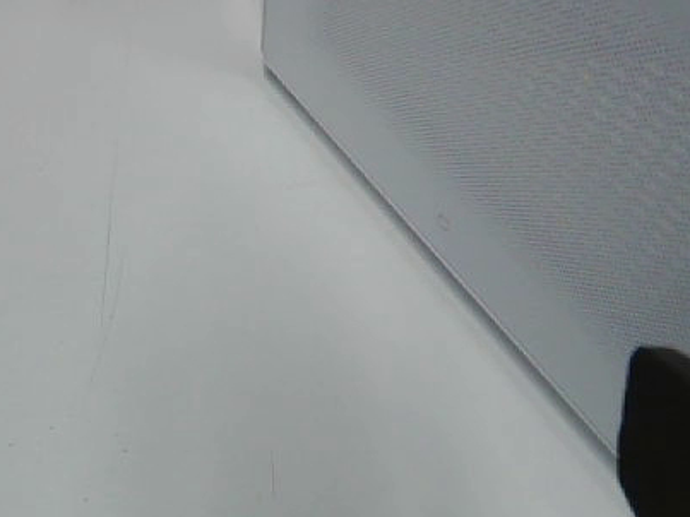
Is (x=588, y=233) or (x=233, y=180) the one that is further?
(x=233, y=180)

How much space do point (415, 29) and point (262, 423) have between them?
171 millimetres

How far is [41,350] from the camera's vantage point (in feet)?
1.178

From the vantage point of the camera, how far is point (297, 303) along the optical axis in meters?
0.386

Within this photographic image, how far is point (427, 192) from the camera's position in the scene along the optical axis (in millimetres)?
385

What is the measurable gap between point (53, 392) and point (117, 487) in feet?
0.162

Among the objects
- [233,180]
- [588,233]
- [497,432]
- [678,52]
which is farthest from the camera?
[233,180]

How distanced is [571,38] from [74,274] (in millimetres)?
239

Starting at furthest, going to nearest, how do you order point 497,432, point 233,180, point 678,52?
point 233,180
point 497,432
point 678,52

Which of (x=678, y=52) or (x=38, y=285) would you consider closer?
(x=678, y=52)

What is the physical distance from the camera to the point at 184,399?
352 millimetres

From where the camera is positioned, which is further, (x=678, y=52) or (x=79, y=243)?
(x=79, y=243)

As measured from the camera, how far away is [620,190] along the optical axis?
28.1 cm

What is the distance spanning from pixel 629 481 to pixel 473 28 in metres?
0.215

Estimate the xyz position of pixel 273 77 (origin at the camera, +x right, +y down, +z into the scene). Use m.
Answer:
(-0.041, -0.104, 0.479)

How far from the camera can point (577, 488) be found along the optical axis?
0.350 m

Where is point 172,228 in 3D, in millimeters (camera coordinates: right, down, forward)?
(-84, -14, 405)

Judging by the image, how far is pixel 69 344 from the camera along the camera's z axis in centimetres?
36.2

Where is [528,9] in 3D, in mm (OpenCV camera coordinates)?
(61, -83, 280)

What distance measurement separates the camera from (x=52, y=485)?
326mm

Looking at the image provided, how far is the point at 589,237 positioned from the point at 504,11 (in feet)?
0.275

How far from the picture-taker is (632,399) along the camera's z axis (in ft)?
0.403

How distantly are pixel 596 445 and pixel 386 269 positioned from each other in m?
0.115
